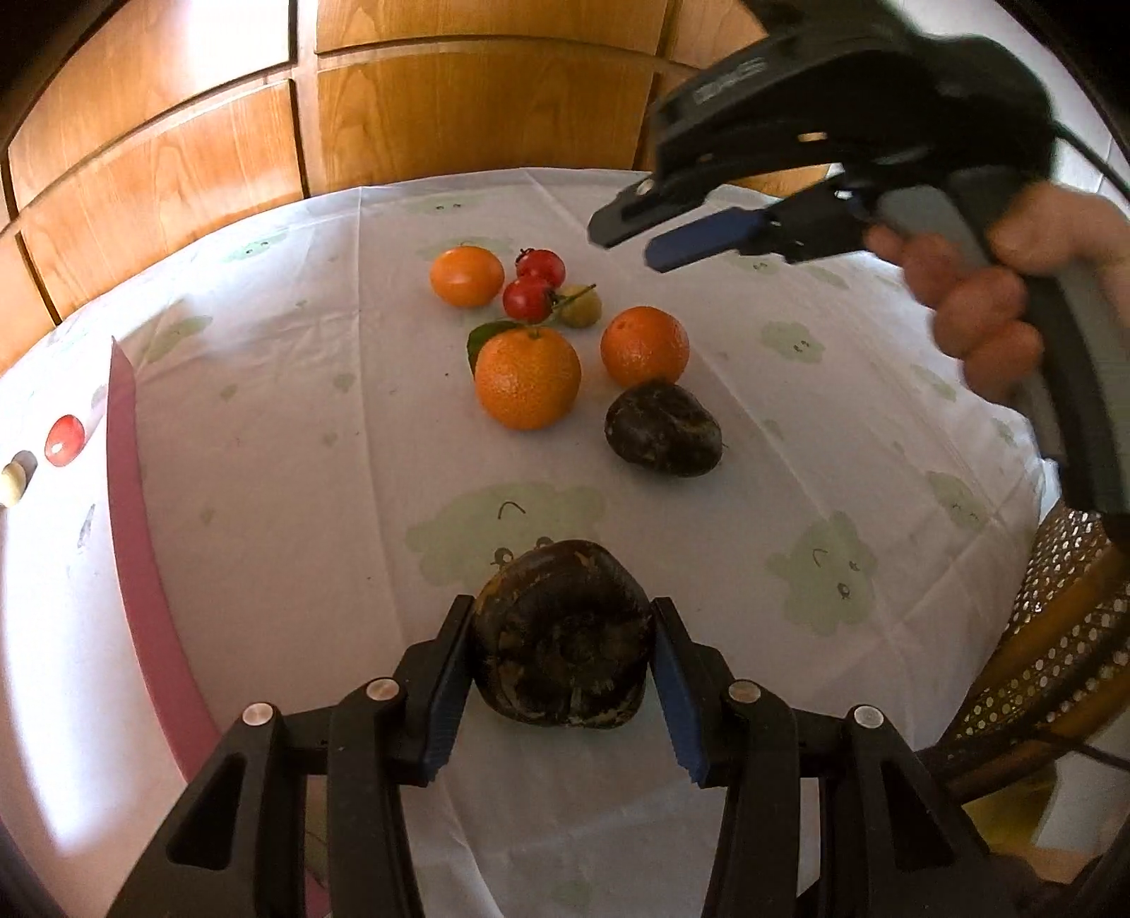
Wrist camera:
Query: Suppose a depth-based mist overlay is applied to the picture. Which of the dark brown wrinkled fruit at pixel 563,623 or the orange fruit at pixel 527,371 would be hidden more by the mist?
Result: The orange fruit.
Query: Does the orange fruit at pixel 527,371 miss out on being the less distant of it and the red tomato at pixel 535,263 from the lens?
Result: No.
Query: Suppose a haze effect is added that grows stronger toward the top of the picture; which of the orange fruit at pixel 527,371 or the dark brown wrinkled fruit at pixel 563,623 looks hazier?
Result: The orange fruit.
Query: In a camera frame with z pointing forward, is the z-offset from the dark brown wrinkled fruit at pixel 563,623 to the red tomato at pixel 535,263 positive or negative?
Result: Positive.
